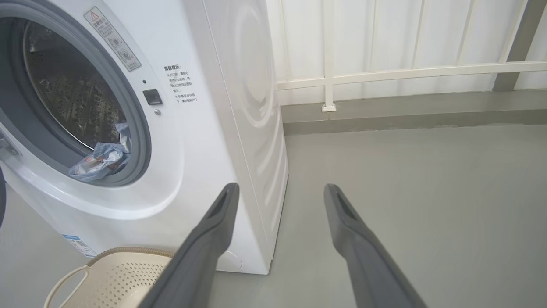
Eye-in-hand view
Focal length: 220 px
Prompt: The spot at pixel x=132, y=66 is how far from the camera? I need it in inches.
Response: 11.9

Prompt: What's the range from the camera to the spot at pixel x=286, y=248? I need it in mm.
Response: 599

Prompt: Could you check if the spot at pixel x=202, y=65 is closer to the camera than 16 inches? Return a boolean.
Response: True

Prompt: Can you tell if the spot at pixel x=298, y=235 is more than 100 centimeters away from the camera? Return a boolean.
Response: False

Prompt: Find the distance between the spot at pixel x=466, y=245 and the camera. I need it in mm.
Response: 514

